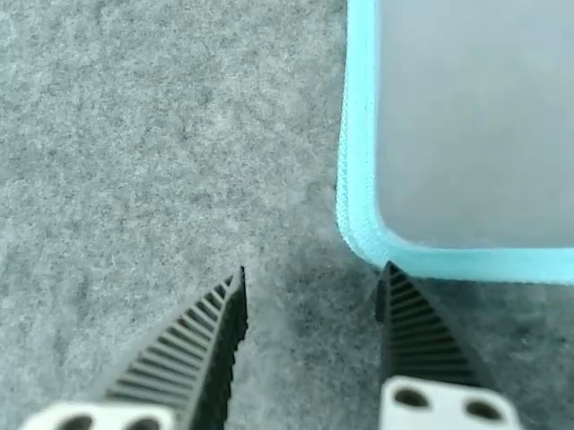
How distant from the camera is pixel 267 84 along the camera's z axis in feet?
0.579

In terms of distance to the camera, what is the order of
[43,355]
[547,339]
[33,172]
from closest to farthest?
[547,339] < [43,355] < [33,172]

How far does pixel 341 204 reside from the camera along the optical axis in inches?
6.10

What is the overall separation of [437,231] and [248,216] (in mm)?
71

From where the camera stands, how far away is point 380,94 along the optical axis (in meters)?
0.167

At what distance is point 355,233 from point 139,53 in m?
0.132

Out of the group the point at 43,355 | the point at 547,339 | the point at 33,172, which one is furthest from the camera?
the point at 33,172

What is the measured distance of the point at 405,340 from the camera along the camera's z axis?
3.69 inches

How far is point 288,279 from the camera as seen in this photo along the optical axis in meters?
0.151

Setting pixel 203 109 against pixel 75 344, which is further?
pixel 203 109

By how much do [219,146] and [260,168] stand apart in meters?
0.021

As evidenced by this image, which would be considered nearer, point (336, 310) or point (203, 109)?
point (336, 310)

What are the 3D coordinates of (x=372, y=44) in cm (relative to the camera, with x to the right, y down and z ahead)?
(3.5, -6.9, 16.3)

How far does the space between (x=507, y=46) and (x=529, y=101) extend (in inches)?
1.05

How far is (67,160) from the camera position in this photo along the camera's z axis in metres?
0.179

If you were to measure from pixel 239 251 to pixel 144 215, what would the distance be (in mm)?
43

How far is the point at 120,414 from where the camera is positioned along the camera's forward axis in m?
0.071

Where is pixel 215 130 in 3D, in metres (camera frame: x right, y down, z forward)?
(-0.030, -0.037, 0.173)

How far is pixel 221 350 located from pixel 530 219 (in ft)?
0.388

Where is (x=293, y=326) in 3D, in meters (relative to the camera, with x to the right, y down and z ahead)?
(0.003, 0.040, 0.146)

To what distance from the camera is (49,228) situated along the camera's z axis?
0.170 metres

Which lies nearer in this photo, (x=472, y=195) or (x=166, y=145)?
(x=472, y=195)

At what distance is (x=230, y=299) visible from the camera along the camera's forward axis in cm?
10.9
